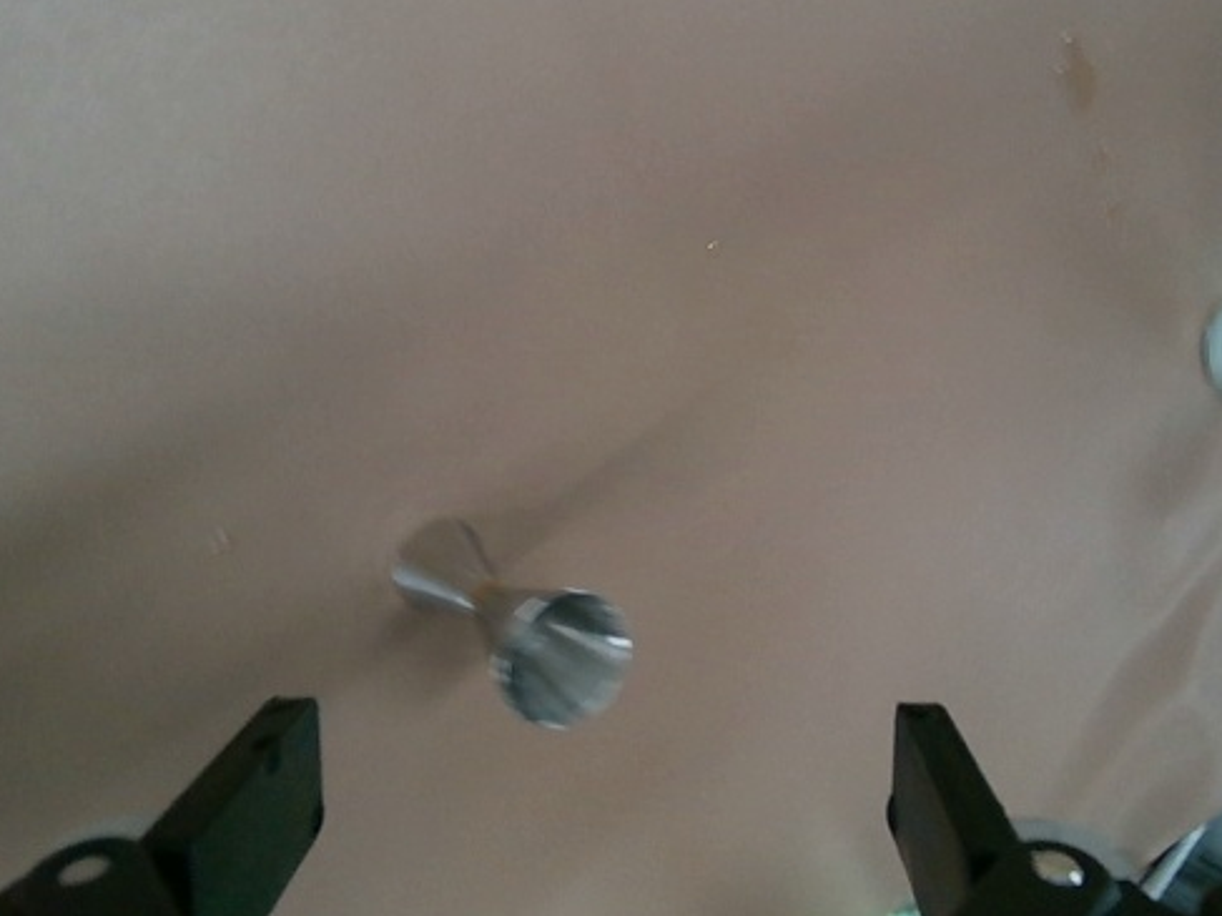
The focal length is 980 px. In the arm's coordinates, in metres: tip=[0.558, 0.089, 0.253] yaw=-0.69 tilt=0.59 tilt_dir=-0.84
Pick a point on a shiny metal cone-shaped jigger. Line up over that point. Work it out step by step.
Shiny metal cone-shaped jigger: pixel (555, 641)
Where the gripper would land: (278, 420)
Gap right in the picture: about 0.064 m
Gap up in the picture: about -0.066 m
Picture right, in the arm's axes = (cos(yaw), sin(yaw)) = (cos(-0.69), sin(-0.69)) = (0.771, -0.637)
Picture up, in the arm's axes = (-sin(yaw), cos(yaw)) = (0.637, 0.771)
Move = gap right * picture right + gap up * picture up = 0.064 * (0.771, -0.637) + (-0.066) * (0.637, 0.771) = (0.007, -0.092) m
New position = tip + move = (0.558, 0.089) + (0.007, -0.092) = (0.565, -0.003) m
Distance to move = sqrt(0.007^2 + (-0.092)^2) = 0.092 m
Lined up to begin with (within 0.02 m)? 0.092 >= 0.02, so no
